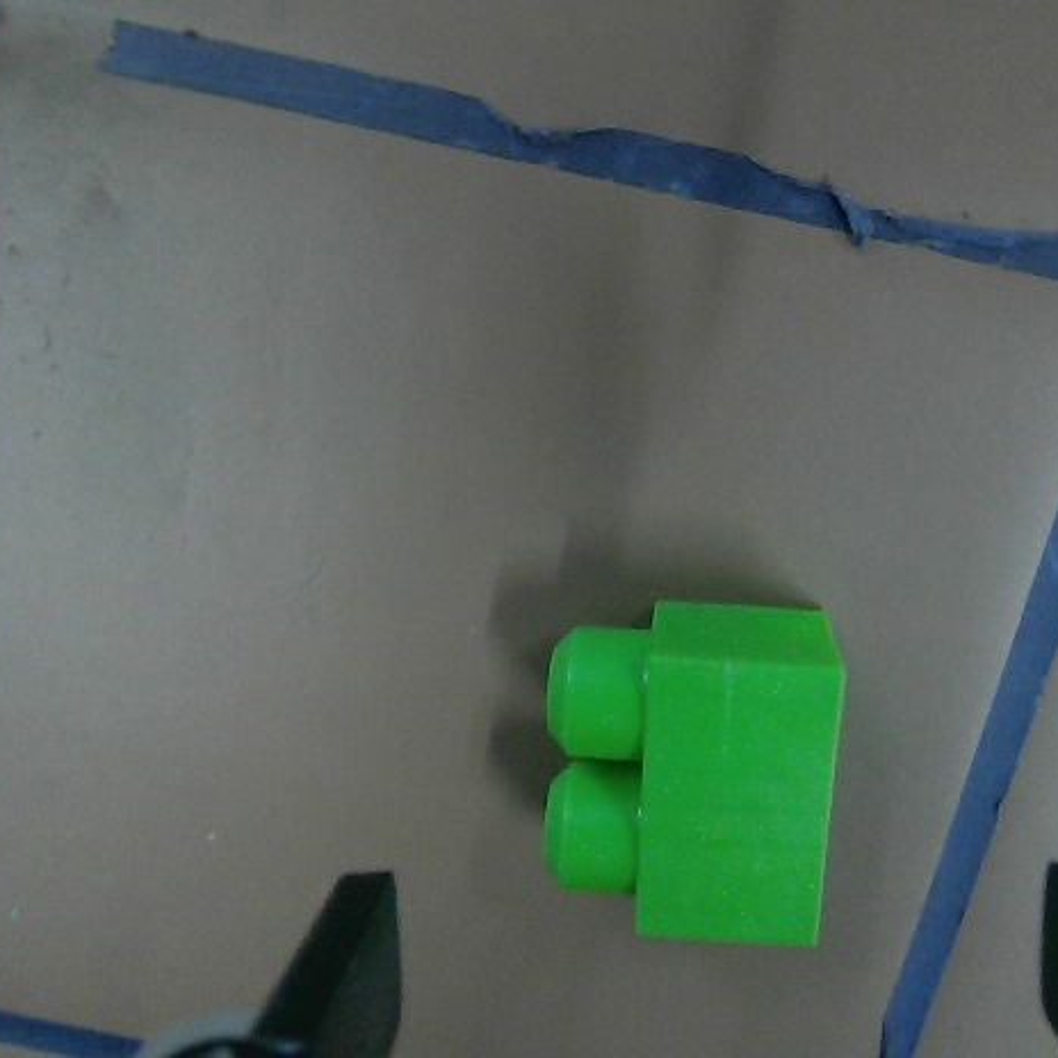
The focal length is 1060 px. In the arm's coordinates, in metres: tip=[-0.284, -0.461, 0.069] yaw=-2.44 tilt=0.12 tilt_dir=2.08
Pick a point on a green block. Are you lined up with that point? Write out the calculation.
Green block: at (712, 801)
Going straight down, the gripper lands at: (705, 767)
Gap right in the image ≈ 0.002 m
Gap up in the image ≈ -0.007 m
Image right, in the arm's axes = (cos(yaw), sin(yaw)) = (cos(-2.44), sin(-2.44)) = (-0.764, -0.645)
Image up, in the arm's axes = (-sin(yaw), cos(yaw)) = (0.645, -0.764)
Move = gap right × image right + gap up × image up = 0.002 × (-0.764, -0.645) + (-0.007) × (0.645, -0.764) = (-0.006, 0.004) m
Target = tip + move = (-0.284, -0.461) + (-0.006, 0.004) = (-0.290, -0.457) m
Distance to move = √((-0.006)² + 0.004²) = 0.007 m
Lined up (within 0.02 m)? 0.007 < 0.02, so yes
